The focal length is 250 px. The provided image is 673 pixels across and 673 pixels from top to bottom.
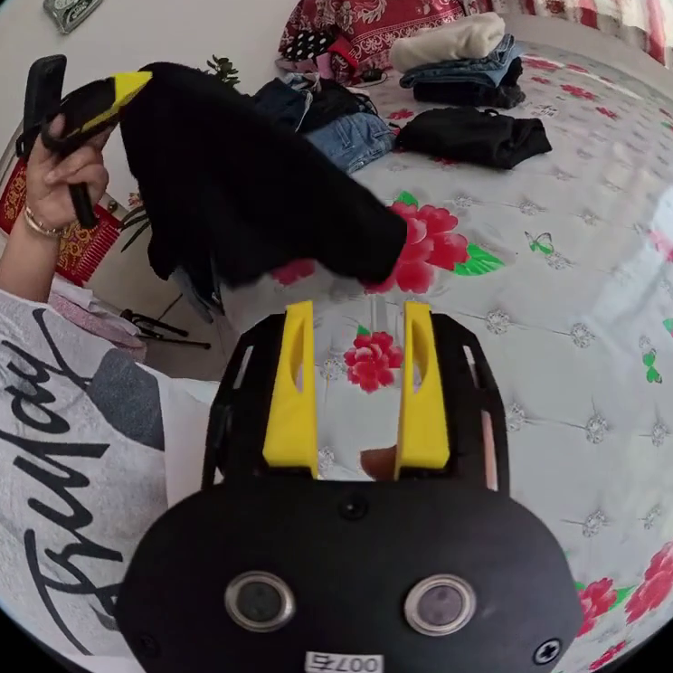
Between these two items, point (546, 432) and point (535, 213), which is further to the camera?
point (535, 213)

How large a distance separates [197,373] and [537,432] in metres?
1.879

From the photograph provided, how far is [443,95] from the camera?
470 mm

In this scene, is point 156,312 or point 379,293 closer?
point 379,293

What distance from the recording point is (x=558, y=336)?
0.244m

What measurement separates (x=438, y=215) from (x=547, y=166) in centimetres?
28.2

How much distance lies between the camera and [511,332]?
0.272 meters

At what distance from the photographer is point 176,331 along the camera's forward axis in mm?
1803

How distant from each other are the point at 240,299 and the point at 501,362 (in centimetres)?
46.4

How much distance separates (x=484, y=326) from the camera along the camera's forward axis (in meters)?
0.290

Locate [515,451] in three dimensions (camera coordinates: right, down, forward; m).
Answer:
(0.196, 0.133, 0.227)

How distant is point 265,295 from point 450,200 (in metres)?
0.381

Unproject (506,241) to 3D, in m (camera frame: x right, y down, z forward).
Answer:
(0.257, -0.139, 0.314)

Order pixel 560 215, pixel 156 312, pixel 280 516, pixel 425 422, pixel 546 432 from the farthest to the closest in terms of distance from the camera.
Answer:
pixel 156 312 → pixel 560 215 → pixel 546 432 → pixel 425 422 → pixel 280 516

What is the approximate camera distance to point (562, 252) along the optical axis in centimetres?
27.1

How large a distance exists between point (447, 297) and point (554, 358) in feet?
0.533

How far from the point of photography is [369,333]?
0.349 m

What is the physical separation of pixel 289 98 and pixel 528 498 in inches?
34.67

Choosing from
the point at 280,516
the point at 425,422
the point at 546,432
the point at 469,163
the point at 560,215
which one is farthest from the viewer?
the point at 469,163

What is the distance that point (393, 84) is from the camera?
0.697m

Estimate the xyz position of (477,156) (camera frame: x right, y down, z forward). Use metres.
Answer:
(0.274, -0.341, 0.366)

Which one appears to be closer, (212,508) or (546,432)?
(212,508)

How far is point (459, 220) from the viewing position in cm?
35.9
